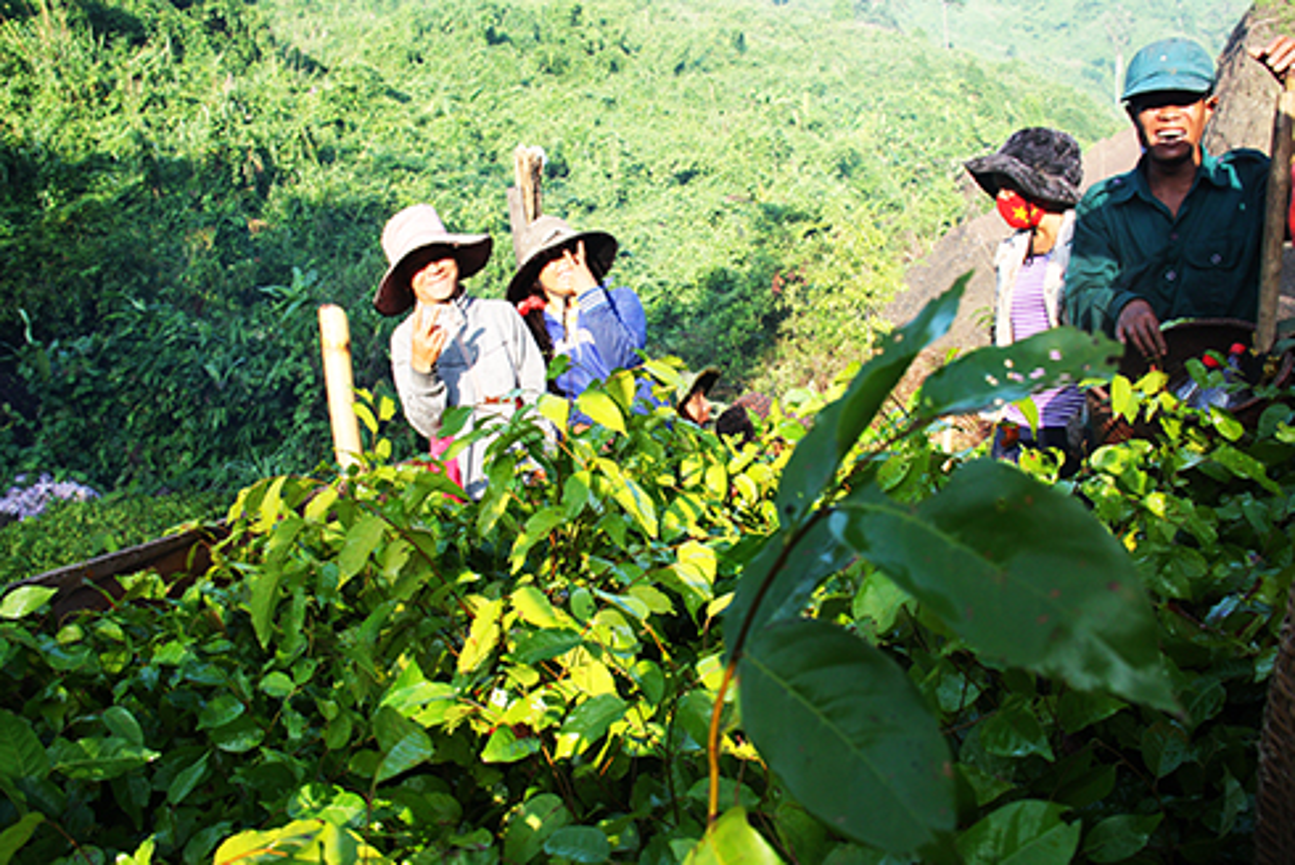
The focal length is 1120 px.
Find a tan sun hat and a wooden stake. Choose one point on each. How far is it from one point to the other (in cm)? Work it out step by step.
Tan sun hat: pixel (418, 239), depth ~ 309.7 cm
Wooden stake: pixel (339, 384), depth ~ 279.6 cm
Difference across the image ~ 43.7 cm
Depth difference = 309.7 - 279.6 = 30.1 cm
Total distance = sqrt(difference across the image**2 + depth difference**2) = sqrt(43.7**2 + 30.1**2) = 53.1 cm
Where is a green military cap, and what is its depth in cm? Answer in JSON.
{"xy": [1169, 70], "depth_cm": 260.7}
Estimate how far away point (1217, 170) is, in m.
2.621
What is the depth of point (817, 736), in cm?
93.1
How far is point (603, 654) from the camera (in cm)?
132.7
